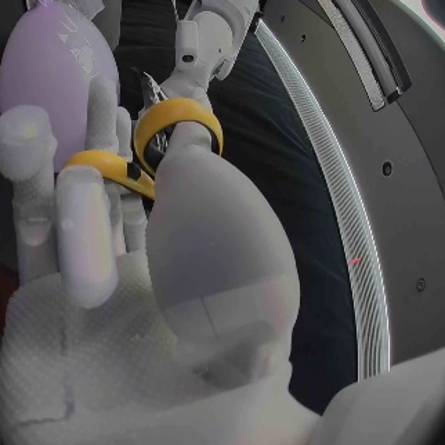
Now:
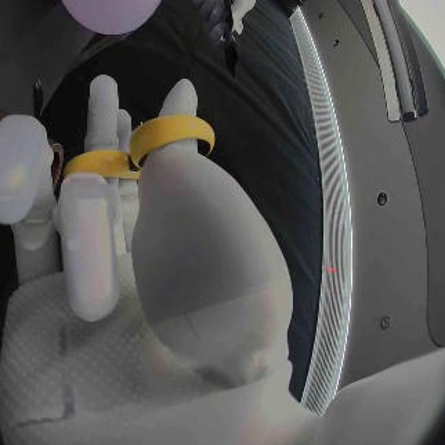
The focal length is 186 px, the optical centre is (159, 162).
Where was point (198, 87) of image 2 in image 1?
hidden
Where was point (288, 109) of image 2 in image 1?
[274, 124]
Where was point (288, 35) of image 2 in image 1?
[256, 50]
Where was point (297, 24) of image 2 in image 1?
[263, 35]
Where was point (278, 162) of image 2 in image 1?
[277, 182]
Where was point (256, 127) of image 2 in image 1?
[248, 158]
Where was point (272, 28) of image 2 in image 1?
[241, 50]
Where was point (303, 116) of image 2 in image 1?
[291, 123]
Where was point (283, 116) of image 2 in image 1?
[272, 133]
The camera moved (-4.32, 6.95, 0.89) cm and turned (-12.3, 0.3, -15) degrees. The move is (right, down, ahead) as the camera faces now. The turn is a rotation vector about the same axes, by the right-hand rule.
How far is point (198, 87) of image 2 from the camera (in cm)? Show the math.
Match in image 1: hidden, so can't triangulate
Depth by eye ≈ 97.3 cm
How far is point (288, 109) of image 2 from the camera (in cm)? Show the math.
Match in image 1: (274, 124)
Lens distortion: too large to triangulate
Depth by eye ≈ 131.2 cm
